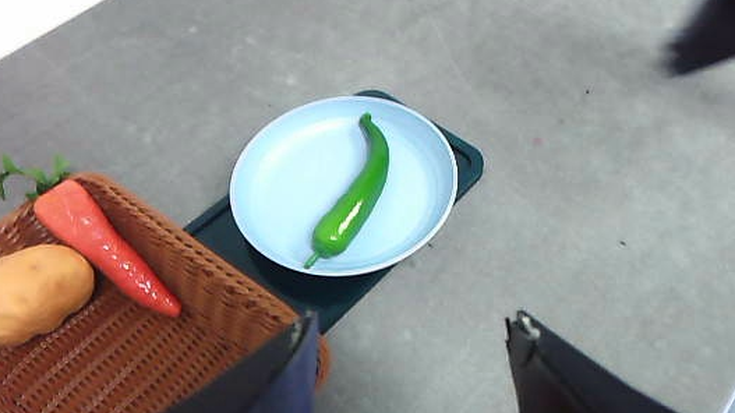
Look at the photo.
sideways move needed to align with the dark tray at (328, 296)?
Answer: left: 0.070m
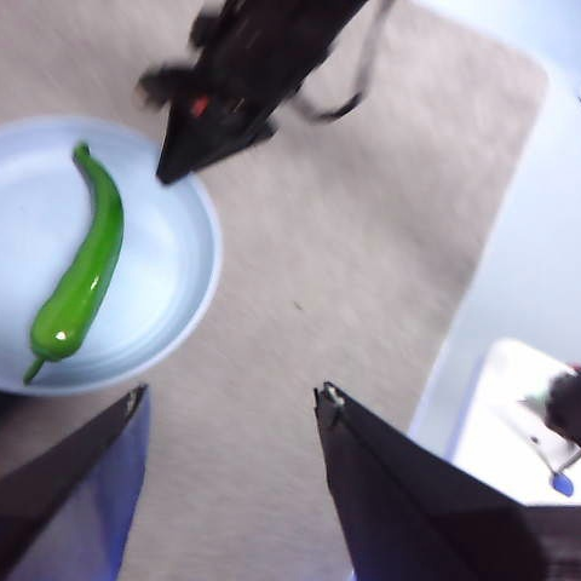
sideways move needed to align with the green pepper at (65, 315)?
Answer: left: 0.113m
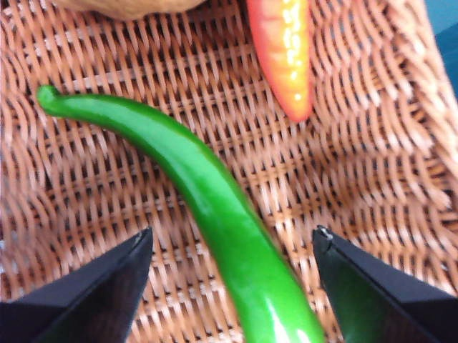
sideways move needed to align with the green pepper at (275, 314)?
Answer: right: 0.016m
